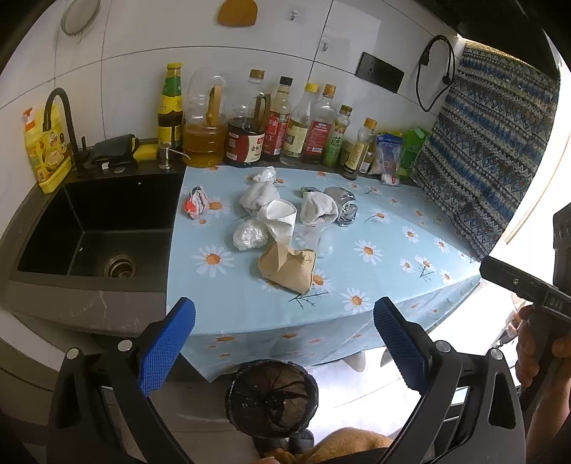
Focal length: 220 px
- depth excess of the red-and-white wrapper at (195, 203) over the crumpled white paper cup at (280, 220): 0.058 metres
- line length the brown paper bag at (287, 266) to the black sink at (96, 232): 0.628 metres
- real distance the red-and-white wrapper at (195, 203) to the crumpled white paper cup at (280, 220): 0.174 metres
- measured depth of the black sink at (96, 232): 0.502 metres
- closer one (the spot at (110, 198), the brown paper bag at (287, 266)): the brown paper bag at (287, 266)
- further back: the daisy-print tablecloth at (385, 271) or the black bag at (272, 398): the black bag
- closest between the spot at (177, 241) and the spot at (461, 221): the spot at (177, 241)
